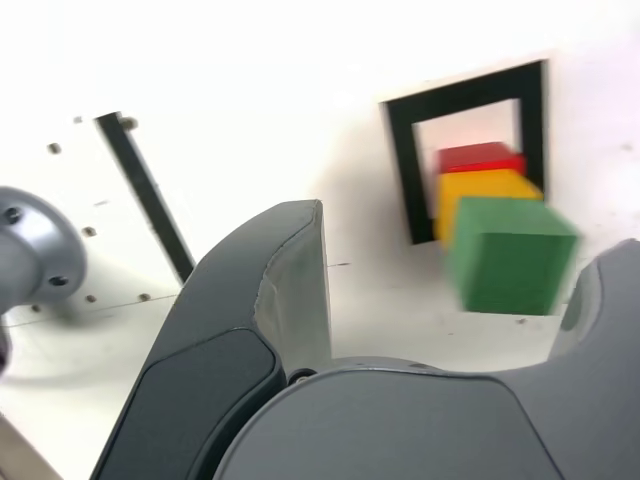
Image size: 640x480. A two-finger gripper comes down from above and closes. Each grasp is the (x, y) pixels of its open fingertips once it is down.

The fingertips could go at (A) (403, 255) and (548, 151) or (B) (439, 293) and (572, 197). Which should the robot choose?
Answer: B

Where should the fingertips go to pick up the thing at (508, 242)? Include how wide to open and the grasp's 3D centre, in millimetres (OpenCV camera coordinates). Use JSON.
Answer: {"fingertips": [[426, 284], [573, 193]], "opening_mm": 79, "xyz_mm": [87, 1, 189]}

